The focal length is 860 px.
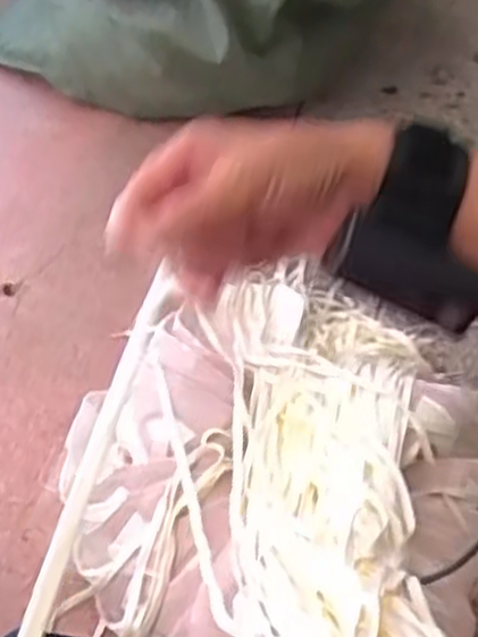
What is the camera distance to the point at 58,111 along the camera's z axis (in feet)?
4.422

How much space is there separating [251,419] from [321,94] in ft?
1.854

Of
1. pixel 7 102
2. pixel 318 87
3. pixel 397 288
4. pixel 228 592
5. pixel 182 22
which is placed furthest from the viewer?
pixel 7 102

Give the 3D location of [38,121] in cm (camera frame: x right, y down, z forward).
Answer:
(-31.9, -31.2, 133.9)

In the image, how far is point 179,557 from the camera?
0.773 meters

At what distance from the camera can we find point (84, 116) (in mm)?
1338

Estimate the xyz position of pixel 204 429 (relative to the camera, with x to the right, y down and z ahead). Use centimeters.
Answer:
(-3.4, 10.8, 86.7)

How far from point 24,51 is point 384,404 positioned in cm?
81.8

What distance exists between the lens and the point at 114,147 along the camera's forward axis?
1.301 m

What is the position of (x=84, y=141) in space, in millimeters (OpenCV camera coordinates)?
(-236, -271, 1297)

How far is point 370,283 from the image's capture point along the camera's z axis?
365 mm

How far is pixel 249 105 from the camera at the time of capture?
1.224 m

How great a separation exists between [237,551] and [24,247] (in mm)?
603

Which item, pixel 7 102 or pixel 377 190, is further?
pixel 7 102

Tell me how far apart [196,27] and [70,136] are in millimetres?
311

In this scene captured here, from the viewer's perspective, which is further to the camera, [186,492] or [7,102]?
[7,102]

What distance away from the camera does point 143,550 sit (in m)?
0.794

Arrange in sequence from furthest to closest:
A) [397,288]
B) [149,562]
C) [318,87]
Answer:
[318,87], [149,562], [397,288]

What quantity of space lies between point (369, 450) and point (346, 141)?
0.484m

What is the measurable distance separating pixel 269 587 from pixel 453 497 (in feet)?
1.035

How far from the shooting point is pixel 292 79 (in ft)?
3.797

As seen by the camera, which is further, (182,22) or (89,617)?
(182,22)

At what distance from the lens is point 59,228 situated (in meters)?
1.206
